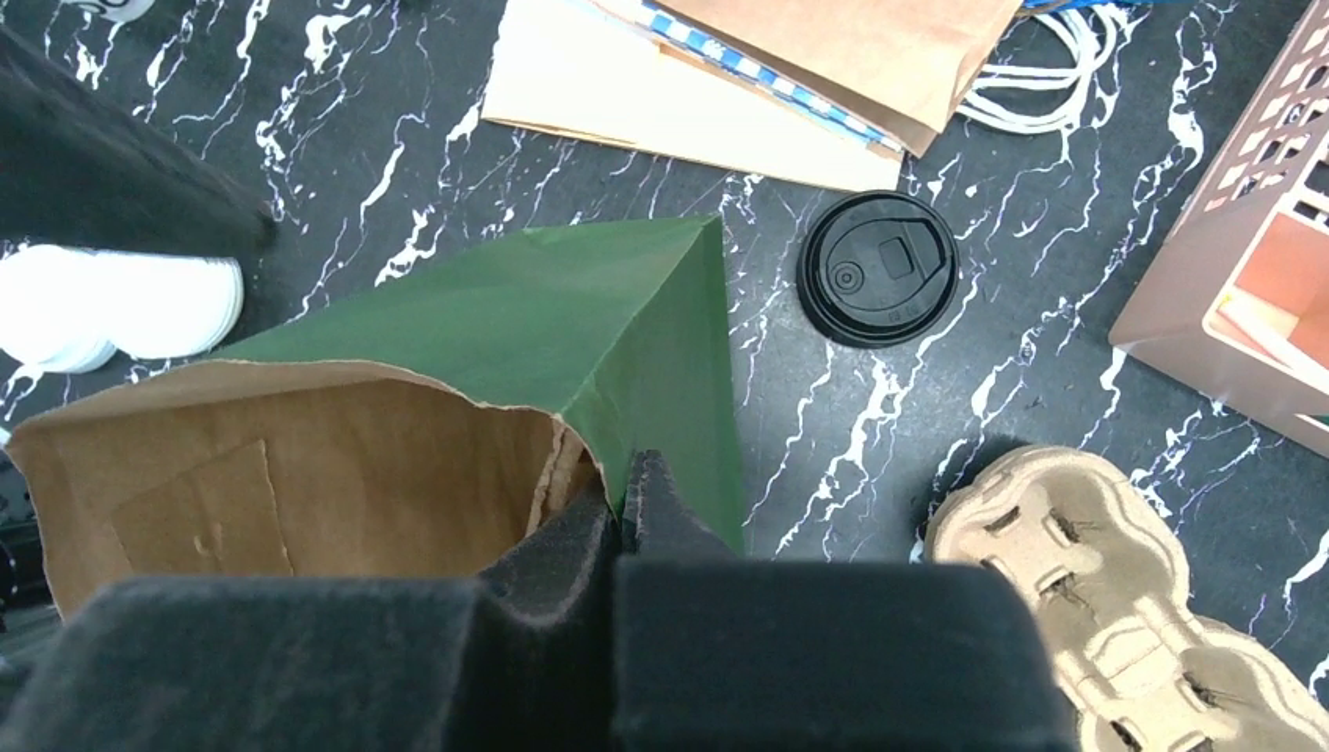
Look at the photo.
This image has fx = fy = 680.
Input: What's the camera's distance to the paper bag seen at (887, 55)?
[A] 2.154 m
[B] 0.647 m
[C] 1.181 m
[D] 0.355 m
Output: D
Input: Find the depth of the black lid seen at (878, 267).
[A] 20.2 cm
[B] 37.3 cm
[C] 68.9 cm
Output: B
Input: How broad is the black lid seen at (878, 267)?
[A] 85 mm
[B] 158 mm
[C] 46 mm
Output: A
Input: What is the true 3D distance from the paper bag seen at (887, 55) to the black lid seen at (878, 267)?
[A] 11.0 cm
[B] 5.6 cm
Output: A
